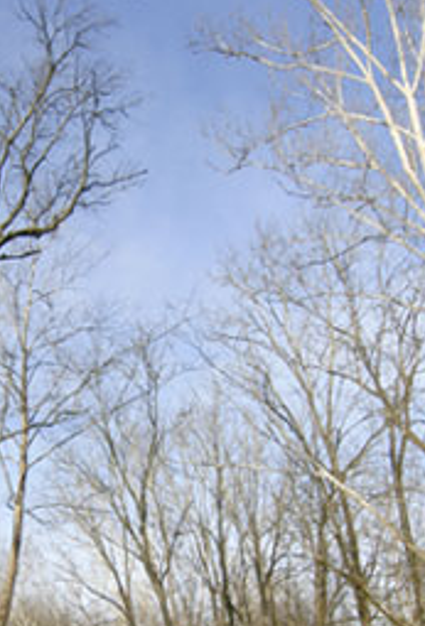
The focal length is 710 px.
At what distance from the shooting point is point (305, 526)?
2220cm

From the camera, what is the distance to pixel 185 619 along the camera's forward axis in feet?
87.0

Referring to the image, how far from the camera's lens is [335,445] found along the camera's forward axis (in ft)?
63.8

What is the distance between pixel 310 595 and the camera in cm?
2416
